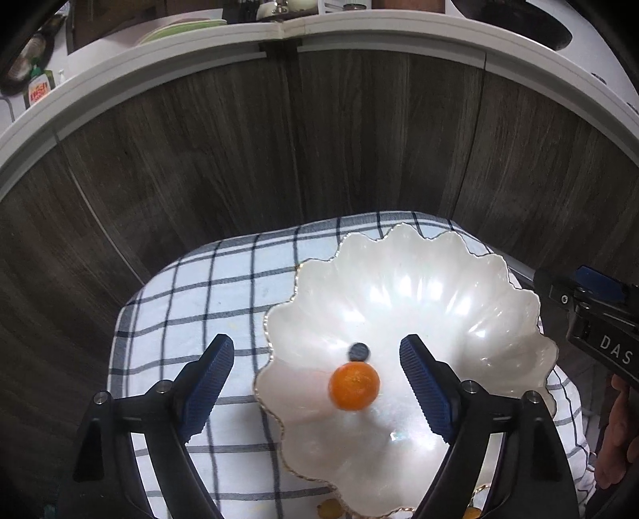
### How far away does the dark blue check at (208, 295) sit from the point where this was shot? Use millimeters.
Close to 303mm.

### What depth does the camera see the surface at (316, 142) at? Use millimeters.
490mm or so.

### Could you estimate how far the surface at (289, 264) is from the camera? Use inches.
That's 12.9in.

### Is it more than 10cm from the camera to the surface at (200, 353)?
Yes

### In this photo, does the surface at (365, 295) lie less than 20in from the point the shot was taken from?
Yes

